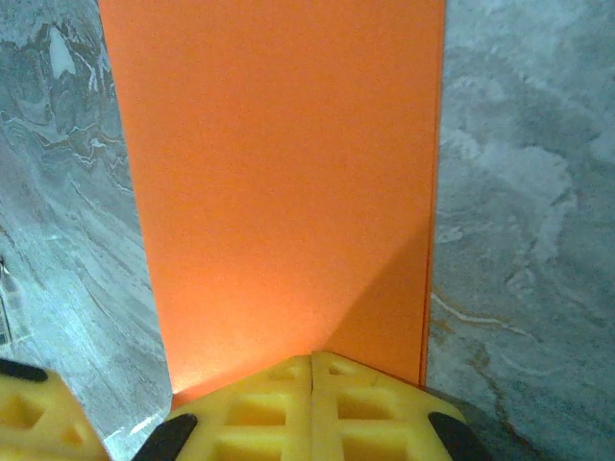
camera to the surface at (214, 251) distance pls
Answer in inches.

4

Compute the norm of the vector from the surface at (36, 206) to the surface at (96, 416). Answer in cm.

14

